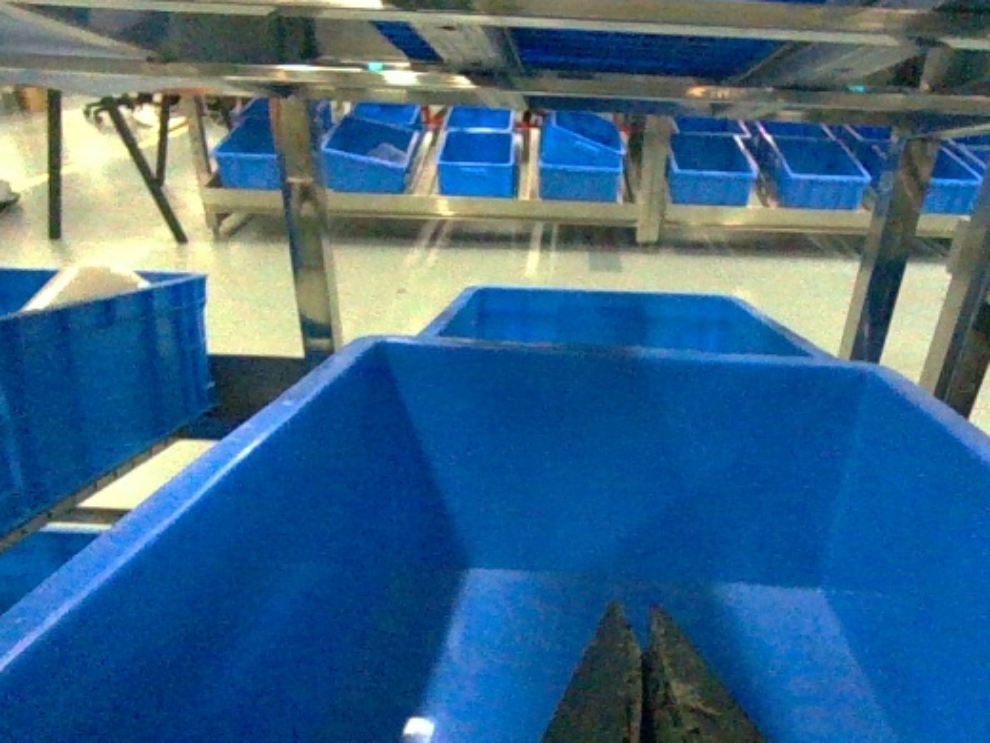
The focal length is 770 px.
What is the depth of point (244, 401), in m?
0.95
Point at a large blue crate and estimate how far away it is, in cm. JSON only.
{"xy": [488, 313], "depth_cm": 91.5}
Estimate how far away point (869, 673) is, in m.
0.47
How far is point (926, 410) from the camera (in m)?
0.42
